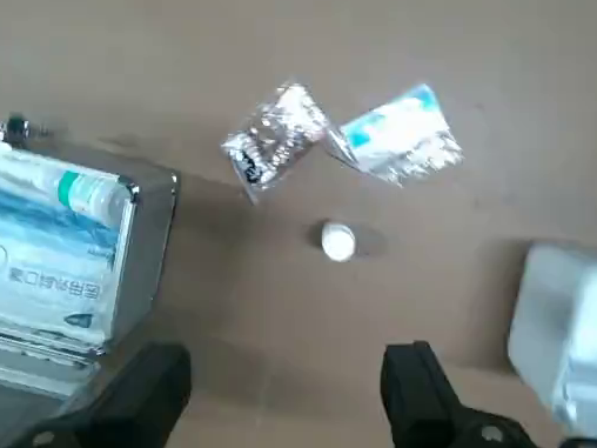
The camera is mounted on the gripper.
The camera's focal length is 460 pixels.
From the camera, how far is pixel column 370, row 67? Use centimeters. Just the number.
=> 45.5
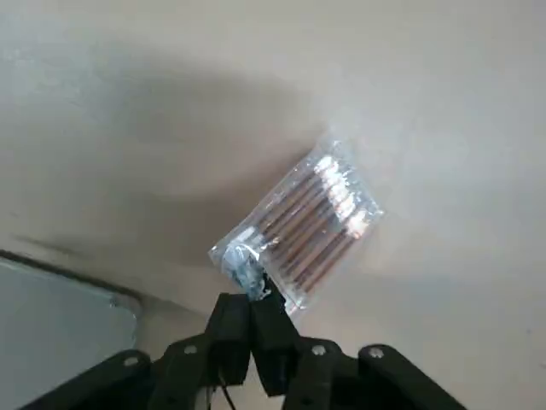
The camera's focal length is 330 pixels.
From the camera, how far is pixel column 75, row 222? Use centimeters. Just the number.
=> 21.9
